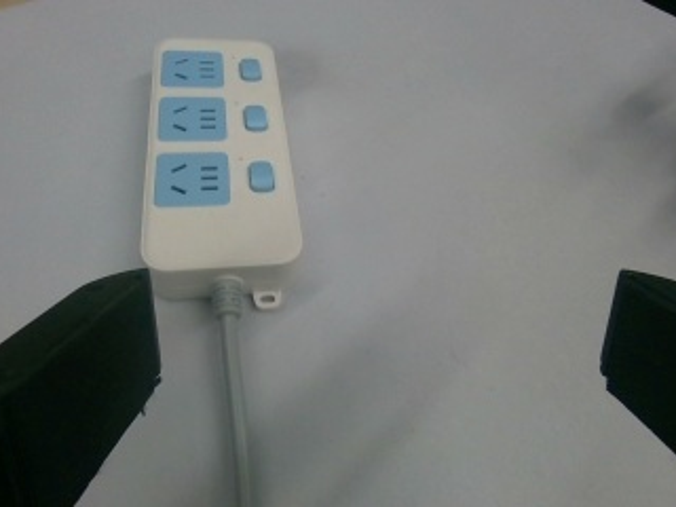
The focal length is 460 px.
Estimate the camera's range to the power strip at (218, 157). [m] Digits only. Answer: 0.227
Straight-line distance, the surface at (1, 98) to the power strip at (218, 157)? [m] Digits only. Answer: 0.149
I'd like the distance from the camera to the surface at (495, 313). [m] Digits only. Answer: 0.237
What is the depth value of the surface at (548, 30)? [m] Digits only. Answer: 0.410
Can you tell how far the surface at (546, 227) is from the camera? [m] Digits only. Answer: 0.276
